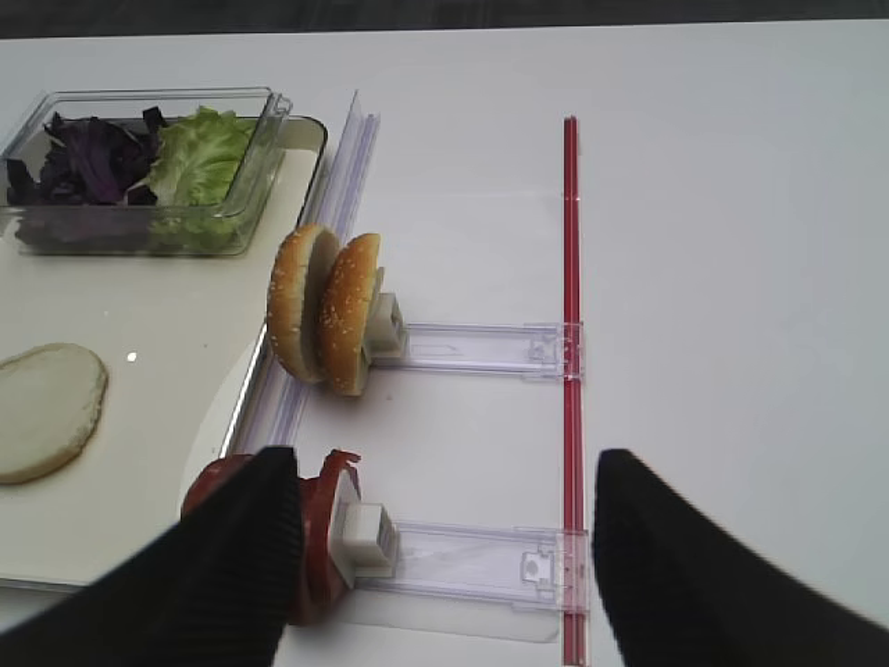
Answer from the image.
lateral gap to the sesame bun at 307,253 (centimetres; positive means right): -7.1
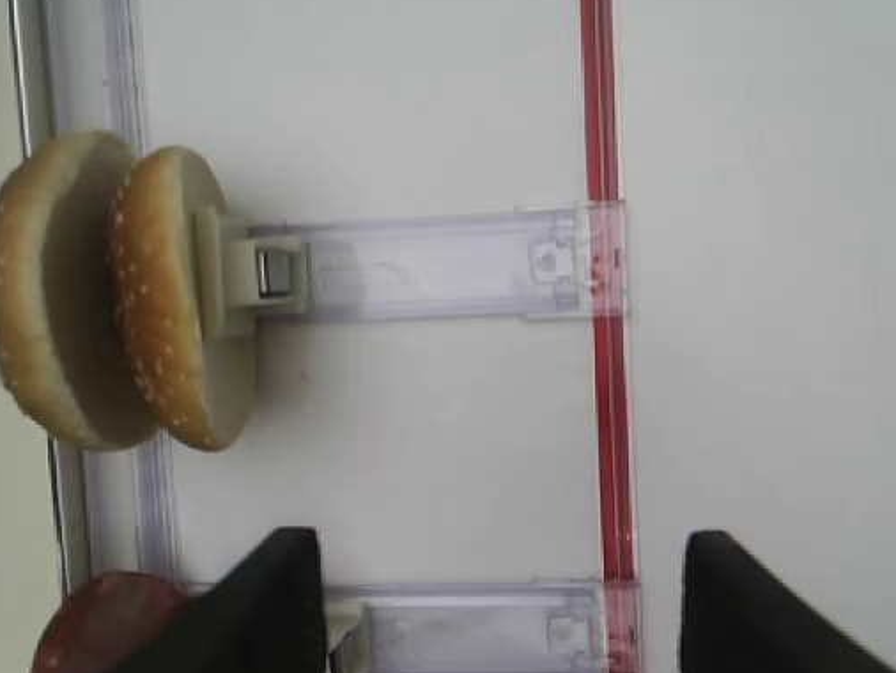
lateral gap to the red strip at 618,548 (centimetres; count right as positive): +4.0
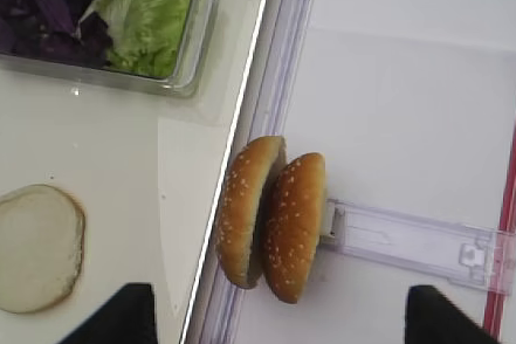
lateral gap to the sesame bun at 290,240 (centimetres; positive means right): +0.6
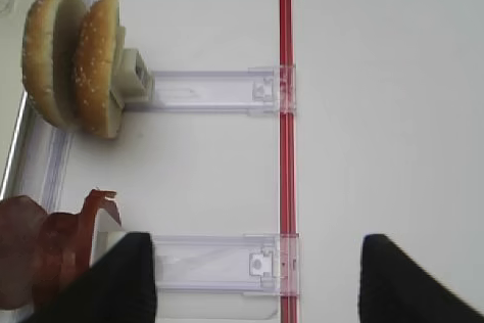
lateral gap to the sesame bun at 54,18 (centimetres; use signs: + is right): -11.7
